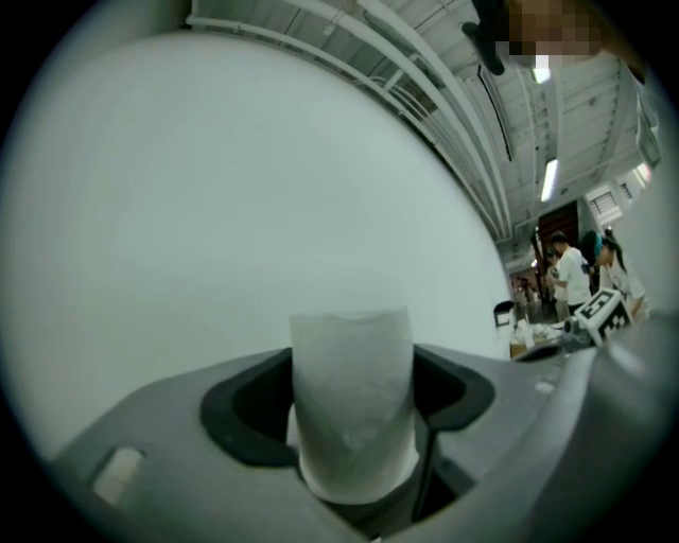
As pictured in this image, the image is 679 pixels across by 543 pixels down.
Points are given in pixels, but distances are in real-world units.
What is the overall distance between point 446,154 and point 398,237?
1502mm

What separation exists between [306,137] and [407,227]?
0.999 ft

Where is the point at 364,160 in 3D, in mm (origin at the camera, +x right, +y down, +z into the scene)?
(52, -275, 359)

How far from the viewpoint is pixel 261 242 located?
169 millimetres

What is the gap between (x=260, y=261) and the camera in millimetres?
163

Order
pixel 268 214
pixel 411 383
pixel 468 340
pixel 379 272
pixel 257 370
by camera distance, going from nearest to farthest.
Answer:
pixel 257 370, pixel 411 383, pixel 268 214, pixel 379 272, pixel 468 340

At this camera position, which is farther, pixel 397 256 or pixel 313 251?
pixel 397 256

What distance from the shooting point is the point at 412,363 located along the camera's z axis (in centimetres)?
9.4

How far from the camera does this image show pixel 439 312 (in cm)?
36.1

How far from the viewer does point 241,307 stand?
0.464 feet

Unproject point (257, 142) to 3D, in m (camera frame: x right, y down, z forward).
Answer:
(-0.136, -0.199, 0.195)

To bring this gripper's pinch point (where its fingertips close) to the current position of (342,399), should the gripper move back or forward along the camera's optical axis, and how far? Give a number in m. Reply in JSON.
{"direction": "back", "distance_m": 0.029}

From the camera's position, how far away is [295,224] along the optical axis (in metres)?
0.198

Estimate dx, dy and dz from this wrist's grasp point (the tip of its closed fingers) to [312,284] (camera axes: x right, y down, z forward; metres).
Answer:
(-0.046, -0.034, 0.082)

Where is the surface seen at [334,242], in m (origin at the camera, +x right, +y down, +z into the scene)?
(-0.013, -0.038, 0.226)

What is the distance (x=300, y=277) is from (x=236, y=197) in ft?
0.414

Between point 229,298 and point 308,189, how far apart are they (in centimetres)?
18.3

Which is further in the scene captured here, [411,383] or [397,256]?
[397,256]

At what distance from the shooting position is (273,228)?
0.180 metres

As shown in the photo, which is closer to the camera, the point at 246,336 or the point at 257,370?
the point at 257,370

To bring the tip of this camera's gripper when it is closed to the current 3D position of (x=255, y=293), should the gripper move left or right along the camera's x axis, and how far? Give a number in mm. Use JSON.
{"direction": "left", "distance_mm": 100}

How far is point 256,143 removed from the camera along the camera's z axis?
19.3 centimetres

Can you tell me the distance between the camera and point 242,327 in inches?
5.38

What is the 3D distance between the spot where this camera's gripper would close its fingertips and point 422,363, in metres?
0.048

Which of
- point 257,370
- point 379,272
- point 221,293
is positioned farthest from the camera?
point 379,272

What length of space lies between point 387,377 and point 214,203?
234mm

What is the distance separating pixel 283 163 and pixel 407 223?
312 mm
